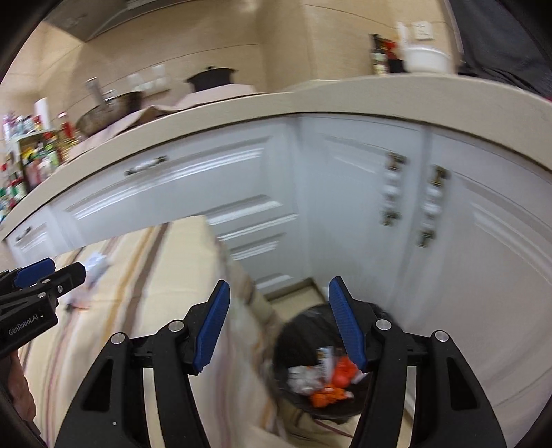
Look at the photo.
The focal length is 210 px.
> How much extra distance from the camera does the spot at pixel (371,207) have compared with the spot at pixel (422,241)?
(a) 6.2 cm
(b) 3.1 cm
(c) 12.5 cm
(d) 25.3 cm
(c)
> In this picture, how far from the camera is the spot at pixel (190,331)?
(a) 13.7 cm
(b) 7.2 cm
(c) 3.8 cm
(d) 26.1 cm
(b)
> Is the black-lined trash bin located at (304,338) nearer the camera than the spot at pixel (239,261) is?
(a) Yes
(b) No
(a)
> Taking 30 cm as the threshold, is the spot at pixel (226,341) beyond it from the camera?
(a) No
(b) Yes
(a)
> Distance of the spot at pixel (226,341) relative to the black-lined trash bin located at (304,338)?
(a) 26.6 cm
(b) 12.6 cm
(a)
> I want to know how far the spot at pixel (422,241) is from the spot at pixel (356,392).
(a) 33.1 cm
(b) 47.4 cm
(a)
